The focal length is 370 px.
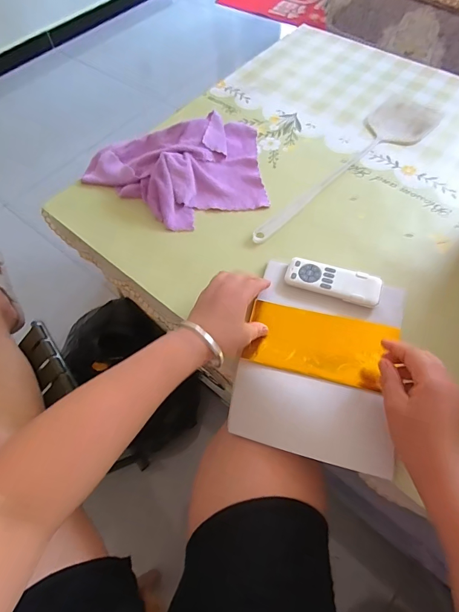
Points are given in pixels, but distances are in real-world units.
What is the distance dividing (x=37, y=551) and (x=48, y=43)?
252.5 cm

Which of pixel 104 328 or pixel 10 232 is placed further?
pixel 10 232

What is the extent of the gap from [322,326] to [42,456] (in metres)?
0.338

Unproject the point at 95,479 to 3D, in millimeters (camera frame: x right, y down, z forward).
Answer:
(-121, 157, 335)

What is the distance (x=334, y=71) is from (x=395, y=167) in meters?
0.302

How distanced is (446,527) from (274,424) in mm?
184

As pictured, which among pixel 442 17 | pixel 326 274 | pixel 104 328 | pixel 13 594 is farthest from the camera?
pixel 442 17

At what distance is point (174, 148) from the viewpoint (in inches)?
23.68

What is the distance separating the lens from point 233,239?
55.7 cm

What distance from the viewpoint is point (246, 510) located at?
46.6 cm

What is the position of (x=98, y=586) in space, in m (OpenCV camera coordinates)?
(-0.159, 0.343, 0.450)

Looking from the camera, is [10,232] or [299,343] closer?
[299,343]

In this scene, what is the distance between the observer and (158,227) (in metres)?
0.584

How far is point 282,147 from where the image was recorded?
2.188 feet

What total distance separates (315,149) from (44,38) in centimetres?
214.8

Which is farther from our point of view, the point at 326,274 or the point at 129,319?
the point at 129,319

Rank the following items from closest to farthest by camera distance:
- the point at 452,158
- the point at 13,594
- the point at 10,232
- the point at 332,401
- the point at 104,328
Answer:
the point at 13,594 → the point at 332,401 → the point at 452,158 → the point at 104,328 → the point at 10,232

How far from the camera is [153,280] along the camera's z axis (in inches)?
21.07

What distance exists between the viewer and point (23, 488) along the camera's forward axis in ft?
0.931

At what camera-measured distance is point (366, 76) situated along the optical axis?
75.8 cm

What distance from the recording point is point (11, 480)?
0.917 ft

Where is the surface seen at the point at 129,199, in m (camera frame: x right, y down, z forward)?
(-0.169, -0.180, 0.619)

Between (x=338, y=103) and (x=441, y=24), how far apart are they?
2.111ft
